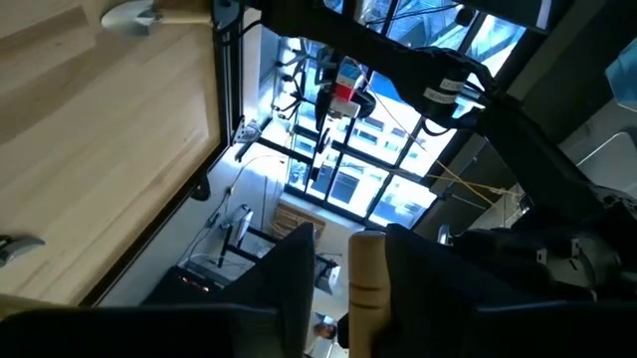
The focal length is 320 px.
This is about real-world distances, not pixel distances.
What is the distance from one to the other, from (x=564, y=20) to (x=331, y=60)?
6.857 feet

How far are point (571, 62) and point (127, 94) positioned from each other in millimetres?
3707

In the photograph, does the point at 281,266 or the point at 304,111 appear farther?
the point at 304,111

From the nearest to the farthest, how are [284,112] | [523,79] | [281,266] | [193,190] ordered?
[281,266]
[193,190]
[523,79]
[284,112]

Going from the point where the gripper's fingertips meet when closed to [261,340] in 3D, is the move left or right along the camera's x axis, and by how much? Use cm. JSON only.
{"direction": "left", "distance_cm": 1.9}

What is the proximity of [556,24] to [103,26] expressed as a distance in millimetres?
3600

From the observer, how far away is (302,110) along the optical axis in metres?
4.074

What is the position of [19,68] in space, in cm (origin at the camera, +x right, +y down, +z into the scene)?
(-28.3, -10.3, 29.6)

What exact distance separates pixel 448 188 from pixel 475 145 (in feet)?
2.723

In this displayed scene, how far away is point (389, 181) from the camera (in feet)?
15.328

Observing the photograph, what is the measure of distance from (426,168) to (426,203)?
0.586 m

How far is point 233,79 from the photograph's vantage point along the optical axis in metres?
0.673

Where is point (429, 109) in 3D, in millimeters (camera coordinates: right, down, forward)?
(135, -89, 412)

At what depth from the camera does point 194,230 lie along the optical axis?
120.48 inches

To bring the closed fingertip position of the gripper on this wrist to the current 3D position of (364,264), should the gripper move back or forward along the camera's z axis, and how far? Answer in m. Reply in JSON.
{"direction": "forward", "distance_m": 0.020}

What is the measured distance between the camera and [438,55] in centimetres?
39.1

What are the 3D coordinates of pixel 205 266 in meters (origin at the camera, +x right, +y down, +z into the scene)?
(-1.307, 0.954, 3.531)

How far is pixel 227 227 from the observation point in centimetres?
384.9

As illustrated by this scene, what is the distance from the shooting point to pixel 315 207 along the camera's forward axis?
17.227 ft

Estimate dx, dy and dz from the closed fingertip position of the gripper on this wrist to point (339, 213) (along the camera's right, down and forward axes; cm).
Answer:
(24.4, 53.2, 514.6)

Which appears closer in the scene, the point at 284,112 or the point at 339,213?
the point at 284,112

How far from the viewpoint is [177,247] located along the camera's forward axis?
286.2 cm

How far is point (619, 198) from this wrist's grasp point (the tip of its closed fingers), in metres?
0.271

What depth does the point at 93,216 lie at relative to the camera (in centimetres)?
46.5

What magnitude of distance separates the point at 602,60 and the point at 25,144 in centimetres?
384.9

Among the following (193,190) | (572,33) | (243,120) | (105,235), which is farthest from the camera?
(572,33)

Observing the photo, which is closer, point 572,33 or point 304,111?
point 572,33
